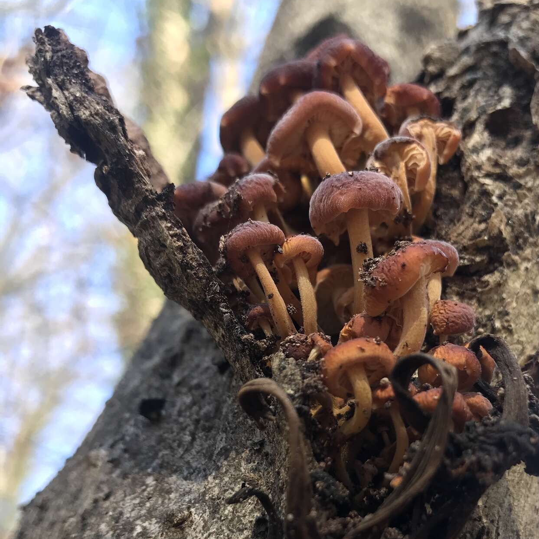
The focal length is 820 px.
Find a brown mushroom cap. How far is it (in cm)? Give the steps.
Pixel: (405, 271)
Opposite edges: (364, 295), (452, 246)
Size in pixels = √((452 − 364)² + (295 − 246)²) = 101 px
Real size ≈ 2.6 cm
Distance from the camera = focal length × real size / size in pixels = 820 × 2.6 / 101 = 21.1 cm
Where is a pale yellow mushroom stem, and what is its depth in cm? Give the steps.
Pixel: (359, 250)
Opposite edges: (359, 208), (359, 312)
Size in pixels = 312 − 208 = 104 px
Real size ≈ 3.0 cm
Distance from the camera = focal length × real size / size in pixels = 820 × 3.0 / 104 = 23.7 cm
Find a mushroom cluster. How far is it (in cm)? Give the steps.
Pixel: (352, 224)
Opposite edges: (291, 61), (398, 466)
Size in pixels = √((398 − 291)² + (466 − 61)²) = 419 px
Real size ≈ 12.7 cm
Distance from the camera = focal length × real size / size in pixels = 820 × 12.7 / 419 = 24.9 cm
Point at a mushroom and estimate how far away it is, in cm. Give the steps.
Pixel: (353, 213)
Opposite edges: (354, 311), (356, 171)
Size in pixels = √((356 − 354)² + (311 − 171)²) = 140 px
Real size ≈ 3.9 cm
Distance from the camera = focal length × real size / size in pixels = 820 × 3.9 / 140 = 22.8 cm
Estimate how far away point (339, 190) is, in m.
0.224
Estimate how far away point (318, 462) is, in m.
0.200
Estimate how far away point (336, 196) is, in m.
0.224
